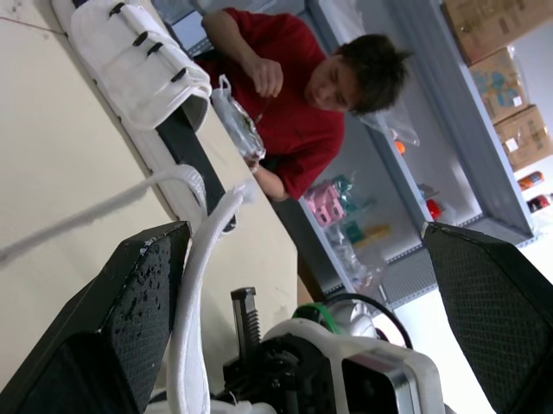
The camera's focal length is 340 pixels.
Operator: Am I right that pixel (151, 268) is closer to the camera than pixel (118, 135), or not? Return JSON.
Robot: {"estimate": true}
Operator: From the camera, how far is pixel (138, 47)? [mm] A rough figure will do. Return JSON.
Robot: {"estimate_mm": 263}
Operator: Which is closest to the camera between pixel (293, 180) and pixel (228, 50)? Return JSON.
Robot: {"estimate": "pixel (228, 50)"}
